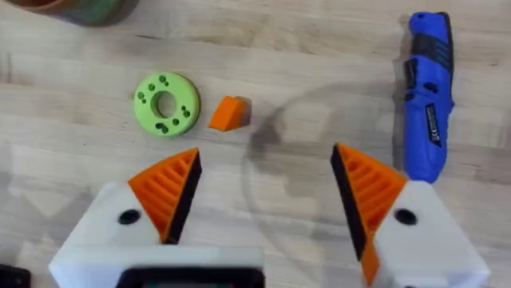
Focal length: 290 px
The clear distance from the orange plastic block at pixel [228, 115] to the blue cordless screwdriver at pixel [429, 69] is 20 cm.
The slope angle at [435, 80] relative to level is 7 deg.
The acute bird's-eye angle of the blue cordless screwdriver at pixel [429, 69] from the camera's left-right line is 90 deg.
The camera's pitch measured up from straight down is 9 deg.
